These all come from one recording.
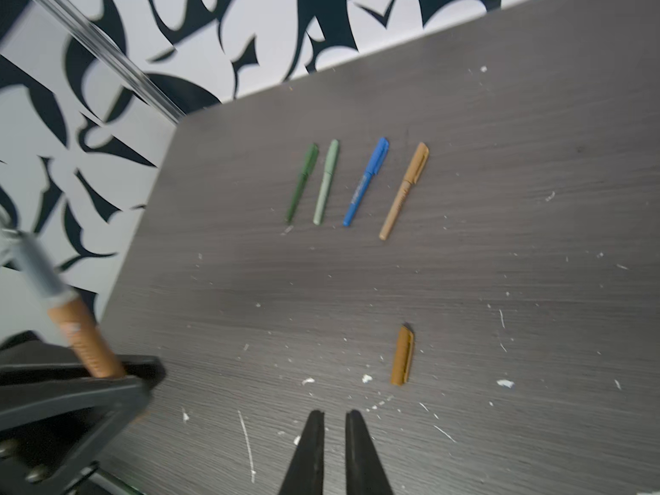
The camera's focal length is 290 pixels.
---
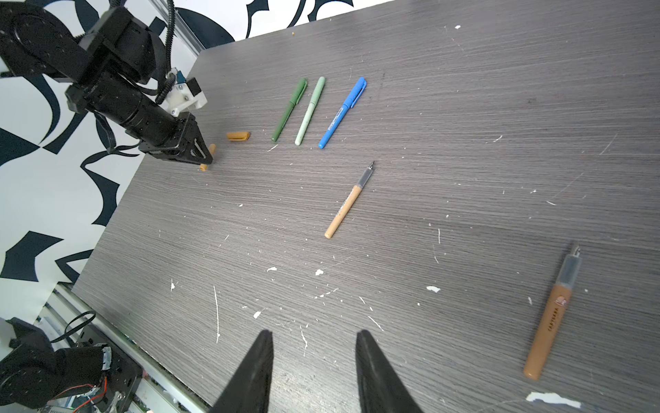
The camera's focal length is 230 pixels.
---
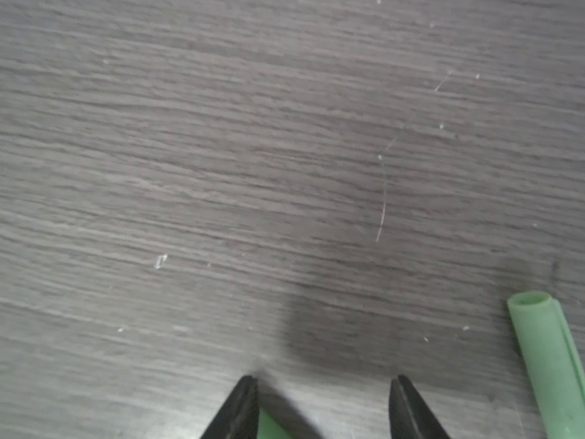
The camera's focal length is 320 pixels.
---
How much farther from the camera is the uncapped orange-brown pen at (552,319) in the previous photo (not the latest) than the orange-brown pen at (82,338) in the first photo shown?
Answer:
2.4 inches
